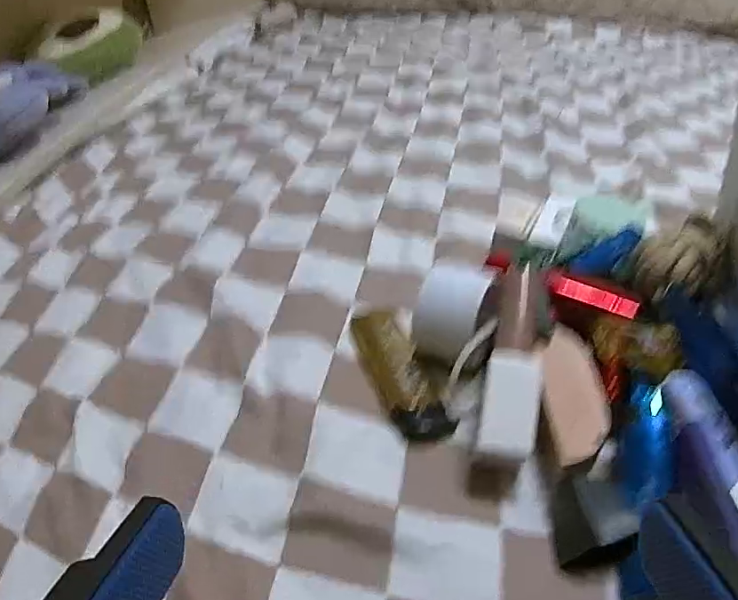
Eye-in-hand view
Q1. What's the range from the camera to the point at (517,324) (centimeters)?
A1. Its depth is about 22 cm.

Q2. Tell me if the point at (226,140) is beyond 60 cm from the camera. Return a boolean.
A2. false

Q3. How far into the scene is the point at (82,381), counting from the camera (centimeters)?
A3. It's 25 cm away.

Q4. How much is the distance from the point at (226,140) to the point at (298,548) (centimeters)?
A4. Roughly 39 cm in a straight line.

